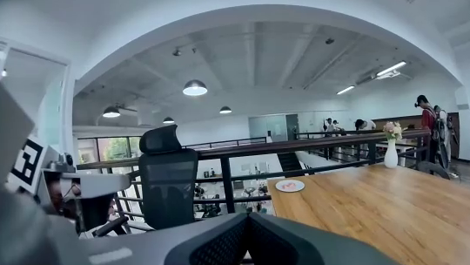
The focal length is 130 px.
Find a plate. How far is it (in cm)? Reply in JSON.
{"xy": [290, 186], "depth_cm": 67.6}
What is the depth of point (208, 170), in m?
6.27
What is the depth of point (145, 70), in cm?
300.2
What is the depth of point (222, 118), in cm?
596.4
